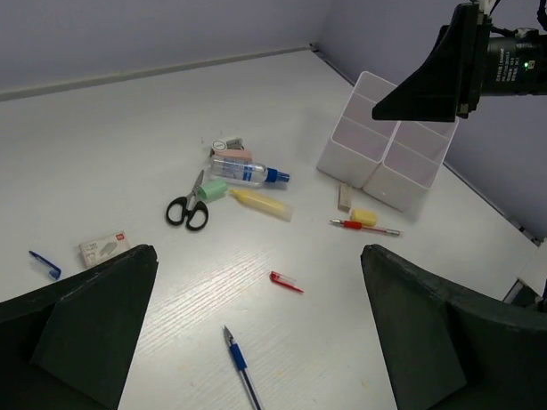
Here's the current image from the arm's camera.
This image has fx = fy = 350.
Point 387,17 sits 805 mm from the camera.
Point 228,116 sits 653 mm from the camera.
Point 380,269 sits 127 mm from the camera.
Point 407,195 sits 593 mm from the camera.
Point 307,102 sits 758 mm from the camera.
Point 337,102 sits 794 mm from the camera.
